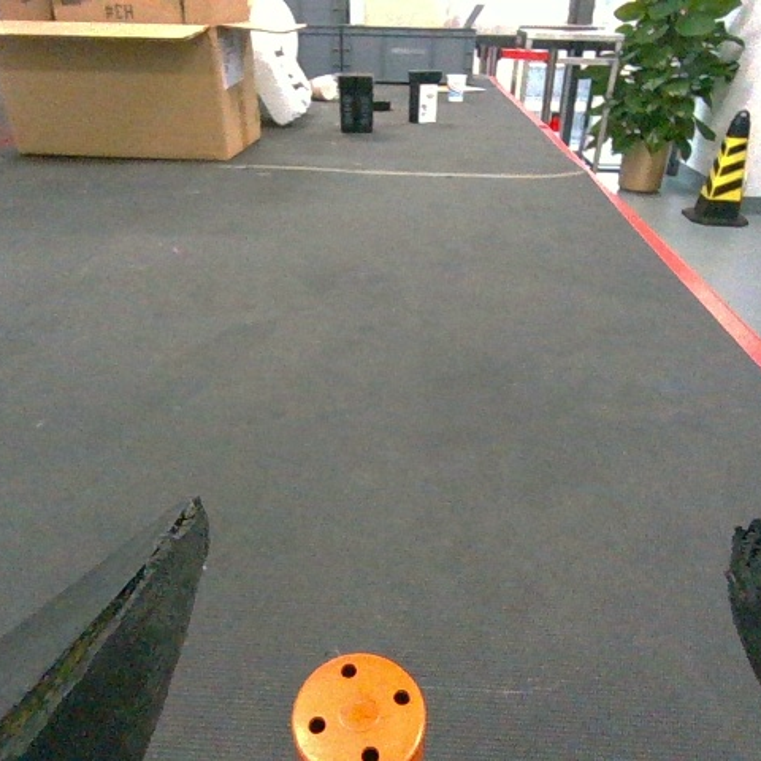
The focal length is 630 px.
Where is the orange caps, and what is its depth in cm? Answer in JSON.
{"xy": [359, 709], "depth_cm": 22.0}
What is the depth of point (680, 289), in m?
0.785
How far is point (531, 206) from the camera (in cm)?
107.5
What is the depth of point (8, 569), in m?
0.368
